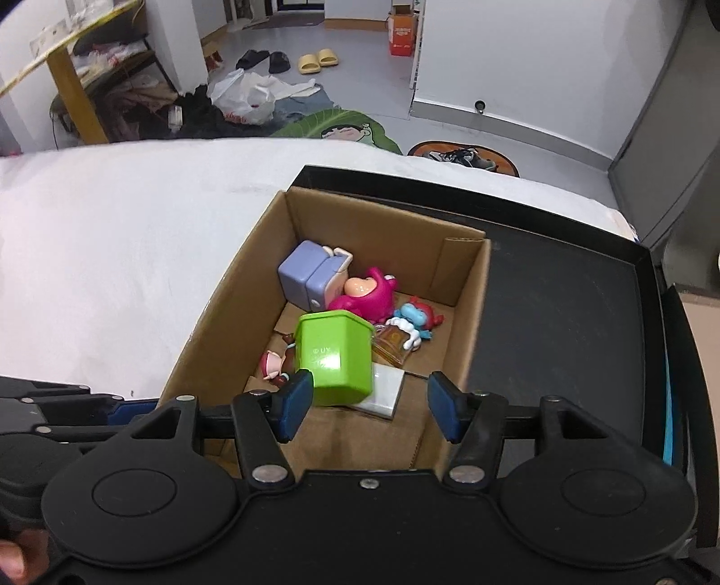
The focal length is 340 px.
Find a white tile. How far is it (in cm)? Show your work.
Position in the image: (383, 389)
Edge pixels: (372, 414), (387, 365)
Span in the image = sqrt((387 - 372)^2 + (414 - 365)^2) = 51 px
Real span ≈ 3.8 cm
Distance from the camera = focal length * real span / span in the image = 340 * 3.8 / 51 = 25.3 cm
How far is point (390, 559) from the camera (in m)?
0.038
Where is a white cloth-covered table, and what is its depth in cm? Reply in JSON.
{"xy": [112, 252], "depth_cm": 33.2}
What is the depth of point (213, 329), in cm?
20.1
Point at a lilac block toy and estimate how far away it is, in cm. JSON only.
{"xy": [311, 275], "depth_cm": 26.0}
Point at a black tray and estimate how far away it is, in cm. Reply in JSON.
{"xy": [563, 306], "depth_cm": 30.1}
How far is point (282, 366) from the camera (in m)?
0.244
